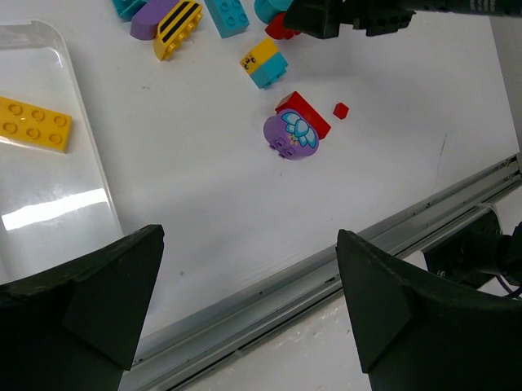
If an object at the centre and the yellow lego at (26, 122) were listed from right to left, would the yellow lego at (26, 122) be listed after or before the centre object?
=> After.
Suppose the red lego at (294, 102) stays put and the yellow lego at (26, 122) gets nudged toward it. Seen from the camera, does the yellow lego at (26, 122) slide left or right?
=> Right.
